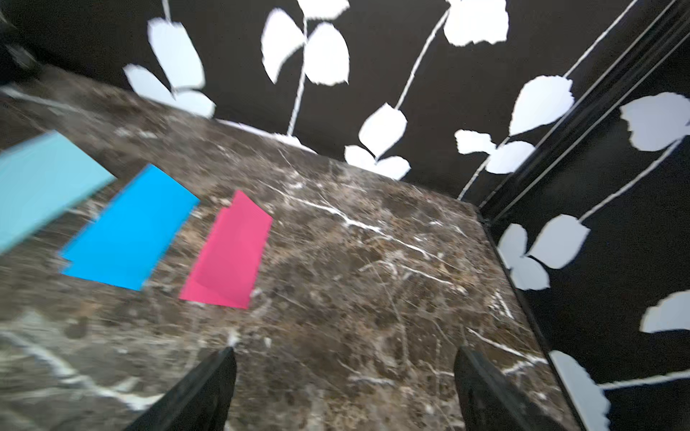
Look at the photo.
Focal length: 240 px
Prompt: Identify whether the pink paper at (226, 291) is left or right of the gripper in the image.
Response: left

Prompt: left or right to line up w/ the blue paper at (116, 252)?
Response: left

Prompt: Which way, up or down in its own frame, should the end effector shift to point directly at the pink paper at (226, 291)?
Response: down

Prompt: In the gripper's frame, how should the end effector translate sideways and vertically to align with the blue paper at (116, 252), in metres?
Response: 0.207 left, then 0.033 down

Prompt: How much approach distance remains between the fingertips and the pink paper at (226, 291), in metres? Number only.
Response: 0.123

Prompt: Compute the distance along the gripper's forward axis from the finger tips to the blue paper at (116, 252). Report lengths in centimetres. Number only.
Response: 12.0

